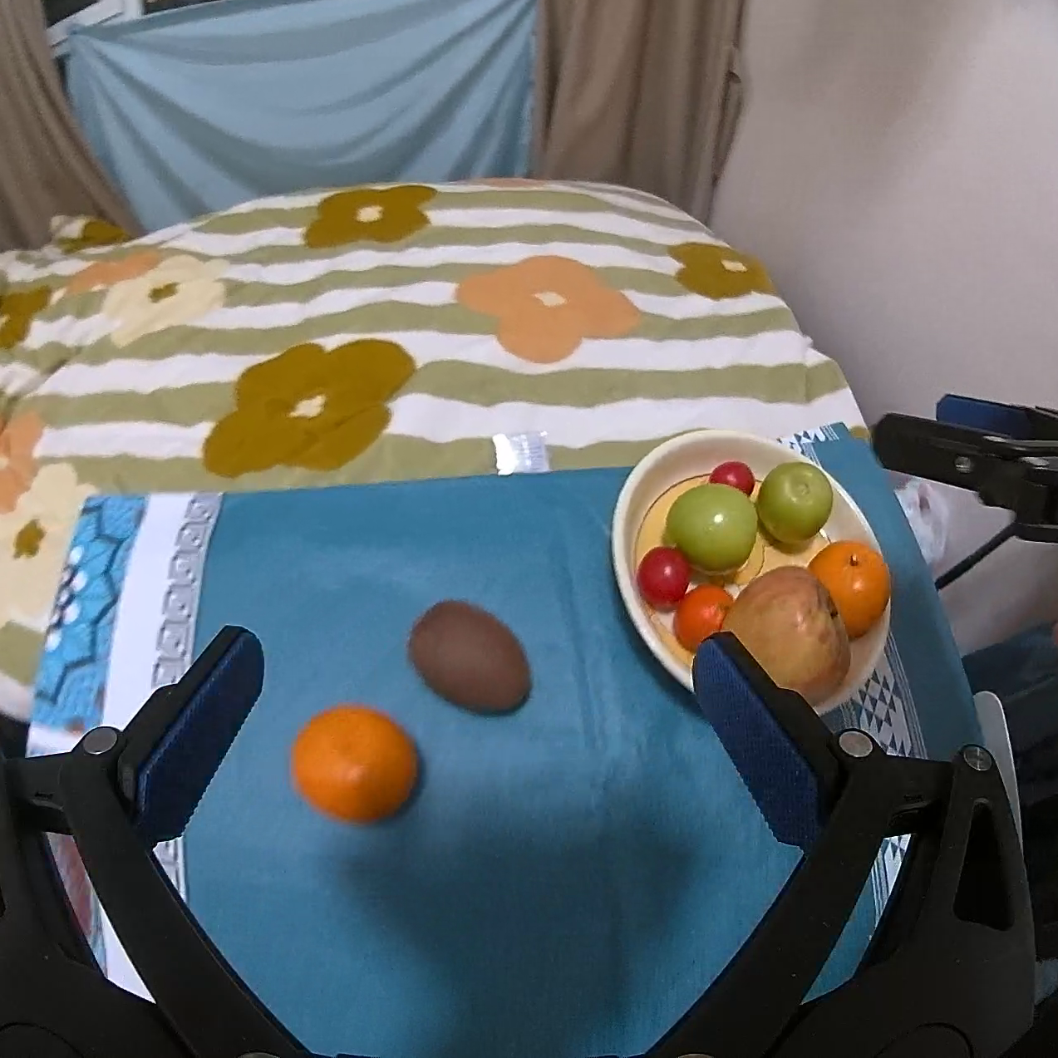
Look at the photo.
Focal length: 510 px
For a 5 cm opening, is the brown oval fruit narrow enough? No.
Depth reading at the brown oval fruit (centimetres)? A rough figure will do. 23 cm.
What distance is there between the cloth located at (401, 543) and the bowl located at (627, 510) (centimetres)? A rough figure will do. 14 cm.
